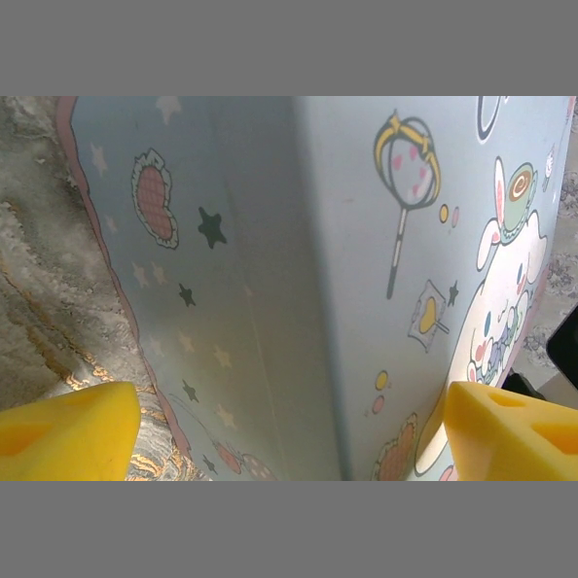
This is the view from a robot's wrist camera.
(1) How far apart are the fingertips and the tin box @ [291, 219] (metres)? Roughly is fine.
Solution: 0.06
